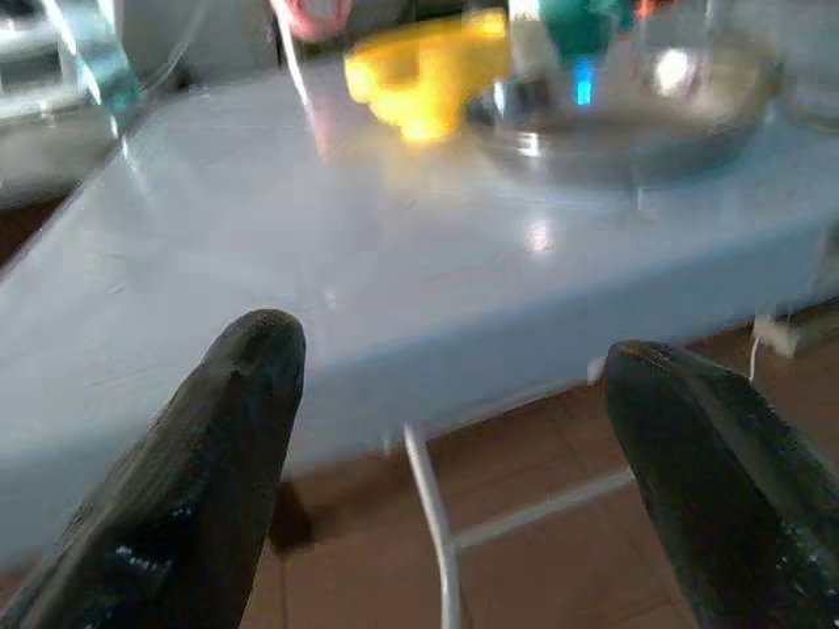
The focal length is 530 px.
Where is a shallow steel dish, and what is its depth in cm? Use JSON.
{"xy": [662, 114], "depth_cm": 32.1}
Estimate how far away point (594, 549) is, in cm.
87.4
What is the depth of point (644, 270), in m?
0.212
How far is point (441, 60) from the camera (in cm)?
32.5
